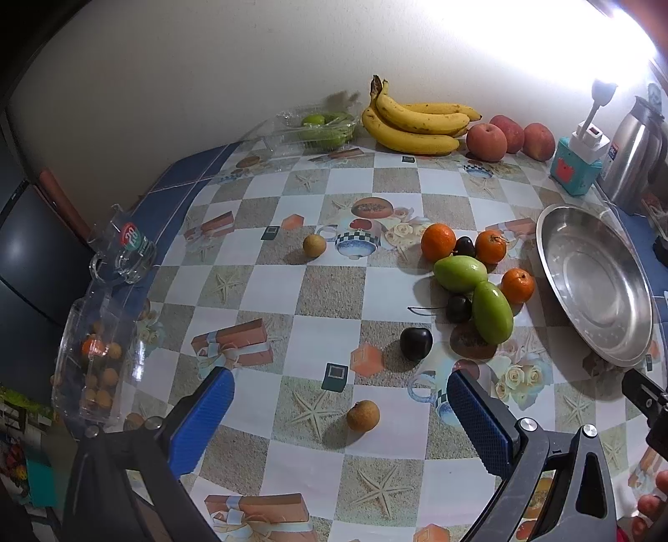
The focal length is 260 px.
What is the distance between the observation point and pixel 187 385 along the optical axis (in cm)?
23.5

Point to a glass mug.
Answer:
[125, 254]

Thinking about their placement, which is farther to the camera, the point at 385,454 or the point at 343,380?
the point at 343,380

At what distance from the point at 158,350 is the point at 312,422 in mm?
217

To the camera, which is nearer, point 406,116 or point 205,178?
point 406,116

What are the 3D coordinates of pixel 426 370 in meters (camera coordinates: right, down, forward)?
(0.078, 0.068, 0.211)

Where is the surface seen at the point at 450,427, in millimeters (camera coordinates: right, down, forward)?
(95, 114, 181)

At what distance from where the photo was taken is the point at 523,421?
0.202 feet

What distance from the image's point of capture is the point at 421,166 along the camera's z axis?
35.1 cm

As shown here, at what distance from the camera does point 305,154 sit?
0.42 m

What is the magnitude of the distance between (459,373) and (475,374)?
129 millimetres

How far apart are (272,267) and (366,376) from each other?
0.549 feet

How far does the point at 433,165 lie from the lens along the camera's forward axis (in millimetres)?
351

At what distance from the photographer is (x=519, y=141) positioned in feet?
1.08

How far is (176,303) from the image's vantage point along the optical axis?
0.29 meters

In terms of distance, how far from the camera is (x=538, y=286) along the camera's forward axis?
0.23 metres

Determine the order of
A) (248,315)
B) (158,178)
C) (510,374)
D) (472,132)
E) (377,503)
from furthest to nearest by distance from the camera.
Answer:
(158,178), (472,132), (248,315), (510,374), (377,503)

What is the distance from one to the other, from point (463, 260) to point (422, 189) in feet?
0.50
